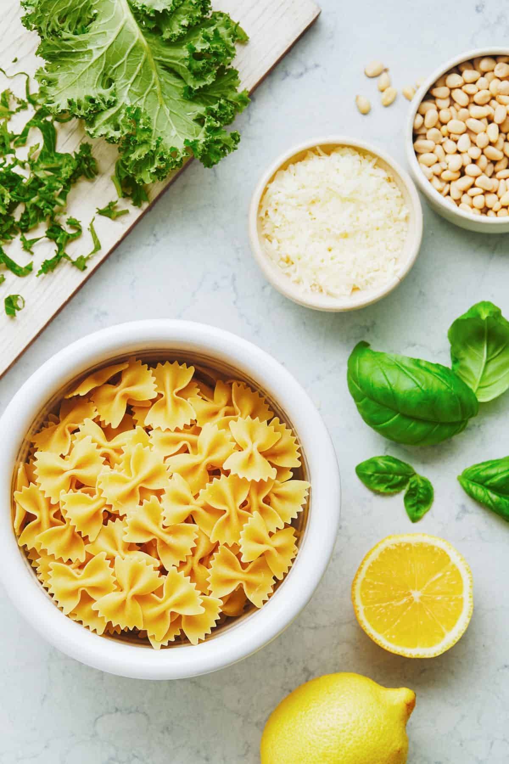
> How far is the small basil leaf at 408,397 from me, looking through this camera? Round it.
53cm
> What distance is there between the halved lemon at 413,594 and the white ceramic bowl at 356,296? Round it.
15cm
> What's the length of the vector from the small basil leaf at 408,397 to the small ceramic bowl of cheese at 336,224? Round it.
9cm
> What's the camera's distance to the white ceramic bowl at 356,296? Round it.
53cm
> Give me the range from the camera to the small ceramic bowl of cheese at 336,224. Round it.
54cm
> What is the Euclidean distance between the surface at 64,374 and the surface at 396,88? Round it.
23cm
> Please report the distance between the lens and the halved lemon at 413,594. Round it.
53cm
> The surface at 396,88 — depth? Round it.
56cm
